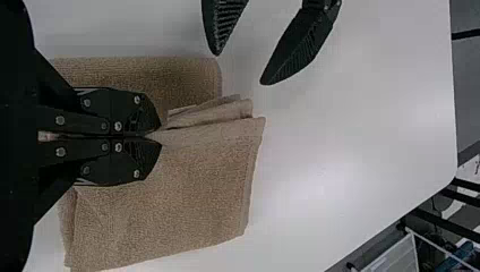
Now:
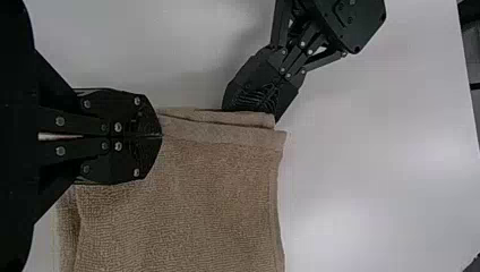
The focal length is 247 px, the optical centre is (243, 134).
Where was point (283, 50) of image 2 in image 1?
out of view
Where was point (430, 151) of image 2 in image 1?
[398, 94]
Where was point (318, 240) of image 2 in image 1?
[276, 174]
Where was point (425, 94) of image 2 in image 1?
[396, 35]
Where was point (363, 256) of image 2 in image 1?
[322, 190]
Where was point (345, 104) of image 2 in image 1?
hidden
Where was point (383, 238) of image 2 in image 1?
[342, 175]
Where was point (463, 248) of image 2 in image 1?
[423, 186]
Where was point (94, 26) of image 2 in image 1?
out of view
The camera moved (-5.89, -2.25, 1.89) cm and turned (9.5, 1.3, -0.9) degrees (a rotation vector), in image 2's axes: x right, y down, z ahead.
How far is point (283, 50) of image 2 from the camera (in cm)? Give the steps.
In image 1: out of view, so can't triangulate
Depth ≈ 22.4 cm
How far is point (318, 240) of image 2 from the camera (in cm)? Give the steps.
In image 1: (276, 174)
Lens distortion: small
Without the rotation = (276, 174) rotated by (-9.5, -1.3, 0.9) degrees = (271, 218)
Shift in x = 271 - 318 = -47 px
Pixels from centre = 271 - 243 = 28 px
Depth = (focal length * move right - pixels from centre * move ahead) / shift = (247 * (-5.89) - 28 * 1.89) / (-47) = (-1454.83 - 52.92) / (-47) = -1507.75 / (-47) = 32.1 cm
